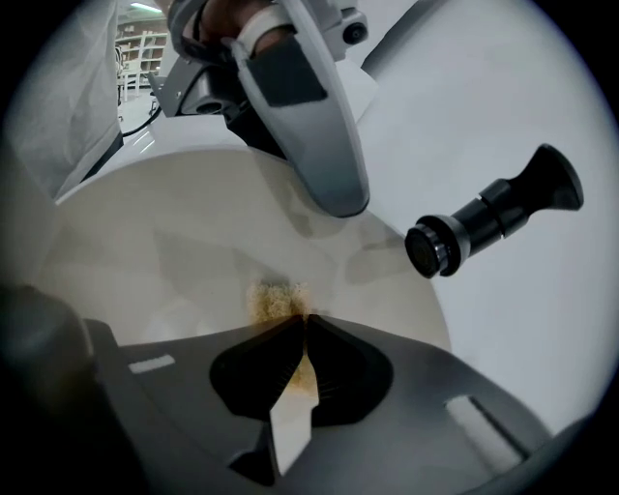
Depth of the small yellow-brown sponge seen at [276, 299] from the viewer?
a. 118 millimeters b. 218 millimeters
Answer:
a.
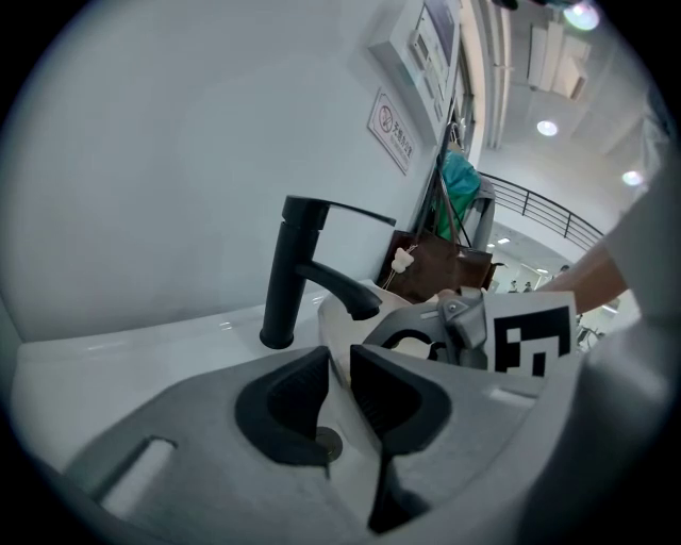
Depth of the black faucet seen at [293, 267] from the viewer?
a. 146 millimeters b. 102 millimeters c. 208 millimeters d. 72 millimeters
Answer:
a.
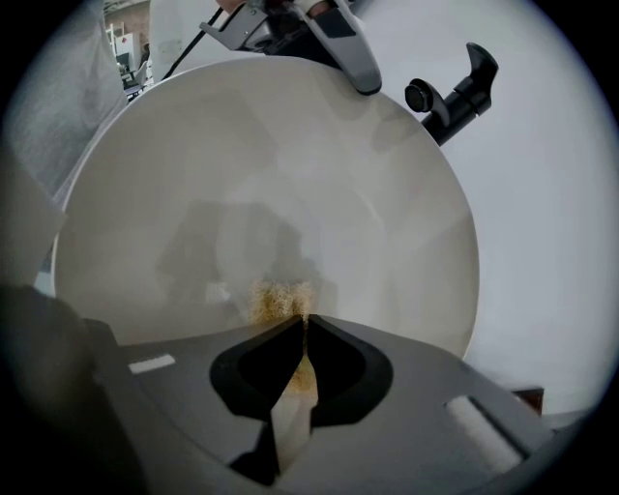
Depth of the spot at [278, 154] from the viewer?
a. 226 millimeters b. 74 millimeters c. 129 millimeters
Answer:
c.
